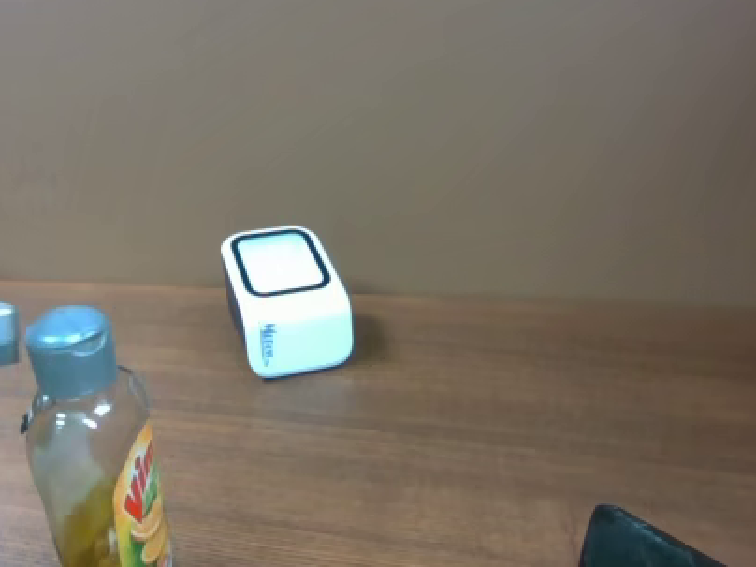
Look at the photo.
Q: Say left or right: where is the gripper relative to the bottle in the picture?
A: right
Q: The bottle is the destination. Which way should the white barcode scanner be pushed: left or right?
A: left
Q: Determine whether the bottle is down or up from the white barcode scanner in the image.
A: down
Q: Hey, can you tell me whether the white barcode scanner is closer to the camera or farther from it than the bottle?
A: farther
